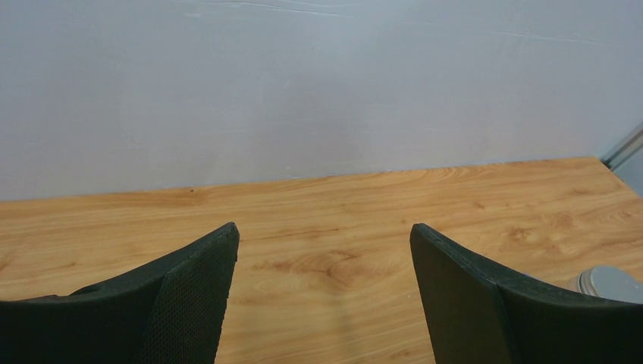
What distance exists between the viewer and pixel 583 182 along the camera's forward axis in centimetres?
63.9

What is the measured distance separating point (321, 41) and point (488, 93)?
10.79 inches

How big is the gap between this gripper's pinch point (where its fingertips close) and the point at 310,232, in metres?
0.281

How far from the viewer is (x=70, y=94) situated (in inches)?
11.90

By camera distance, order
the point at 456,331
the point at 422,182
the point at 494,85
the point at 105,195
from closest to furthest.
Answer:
the point at 456,331 → the point at 105,195 → the point at 494,85 → the point at 422,182

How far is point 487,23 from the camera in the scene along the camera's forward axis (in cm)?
37.9

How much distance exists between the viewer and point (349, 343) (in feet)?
1.127

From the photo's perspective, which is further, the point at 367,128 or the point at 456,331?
the point at 367,128

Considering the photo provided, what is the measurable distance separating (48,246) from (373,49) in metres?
0.409

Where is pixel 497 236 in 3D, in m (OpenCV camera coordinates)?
(0.257, 0.078, 0.492)

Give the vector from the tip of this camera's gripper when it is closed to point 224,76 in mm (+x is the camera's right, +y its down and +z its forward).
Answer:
(-104, -129, 184)

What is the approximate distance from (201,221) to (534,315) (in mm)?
392

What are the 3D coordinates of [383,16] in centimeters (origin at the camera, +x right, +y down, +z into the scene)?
(5.8, -17.4, 33.5)

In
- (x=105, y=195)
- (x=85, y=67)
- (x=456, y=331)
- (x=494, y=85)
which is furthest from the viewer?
(x=494, y=85)

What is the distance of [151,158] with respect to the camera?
0.381 m

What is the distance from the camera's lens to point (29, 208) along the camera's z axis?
365 millimetres

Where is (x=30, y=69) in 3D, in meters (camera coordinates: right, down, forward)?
(-0.254, -0.099, 0.277)

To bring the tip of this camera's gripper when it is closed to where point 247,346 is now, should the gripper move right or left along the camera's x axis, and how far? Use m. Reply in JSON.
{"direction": "left", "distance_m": 0.078}

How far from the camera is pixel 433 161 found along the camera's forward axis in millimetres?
555

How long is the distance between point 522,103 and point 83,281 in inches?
24.64

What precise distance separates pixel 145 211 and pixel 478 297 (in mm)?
403

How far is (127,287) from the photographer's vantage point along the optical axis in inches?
2.80

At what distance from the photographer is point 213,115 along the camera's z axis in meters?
0.363

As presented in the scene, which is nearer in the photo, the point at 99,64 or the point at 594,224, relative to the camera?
the point at 99,64

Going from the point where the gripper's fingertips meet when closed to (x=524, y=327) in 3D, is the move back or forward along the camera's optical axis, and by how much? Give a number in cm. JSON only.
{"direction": "back", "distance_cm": 8.1}

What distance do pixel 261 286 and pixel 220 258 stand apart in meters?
0.263

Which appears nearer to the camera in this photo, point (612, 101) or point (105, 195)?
point (105, 195)
